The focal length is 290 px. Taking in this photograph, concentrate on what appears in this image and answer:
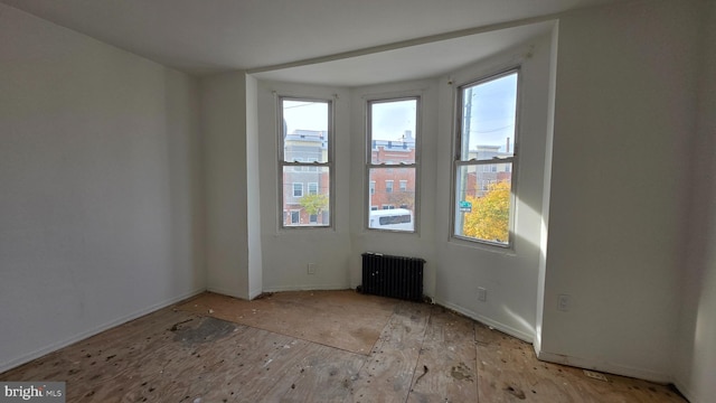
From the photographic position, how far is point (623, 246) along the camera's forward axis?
6.42 feet

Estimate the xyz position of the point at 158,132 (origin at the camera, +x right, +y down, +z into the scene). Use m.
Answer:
(-2.08, -0.72, 2.97)

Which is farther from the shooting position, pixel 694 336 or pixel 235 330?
pixel 235 330

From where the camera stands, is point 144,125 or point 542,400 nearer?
point 542,400

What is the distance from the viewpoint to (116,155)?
8.61 feet

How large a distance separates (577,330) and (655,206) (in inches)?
39.4

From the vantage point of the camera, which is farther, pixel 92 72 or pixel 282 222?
pixel 282 222

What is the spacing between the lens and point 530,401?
1772 mm

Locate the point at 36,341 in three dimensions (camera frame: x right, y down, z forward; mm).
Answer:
(-2422, 1057, 2146)

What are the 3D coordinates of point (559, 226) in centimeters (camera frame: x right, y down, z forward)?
(148, 18, 209)

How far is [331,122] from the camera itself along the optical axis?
3520 millimetres

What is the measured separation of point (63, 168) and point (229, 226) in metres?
1.46

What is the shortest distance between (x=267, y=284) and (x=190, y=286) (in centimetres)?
88

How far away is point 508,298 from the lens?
2562mm

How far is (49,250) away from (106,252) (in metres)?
0.39

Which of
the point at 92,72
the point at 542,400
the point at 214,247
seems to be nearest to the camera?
the point at 542,400

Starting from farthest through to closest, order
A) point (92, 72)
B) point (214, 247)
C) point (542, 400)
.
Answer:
point (214, 247)
point (92, 72)
point (542, 400)

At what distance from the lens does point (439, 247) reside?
10.5 ft

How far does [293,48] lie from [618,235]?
295 centimetres

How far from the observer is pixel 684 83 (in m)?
1.80

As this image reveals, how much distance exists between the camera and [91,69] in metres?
2.42

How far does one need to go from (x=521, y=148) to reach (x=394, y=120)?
4.80ft

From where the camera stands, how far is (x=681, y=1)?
5.83 ft
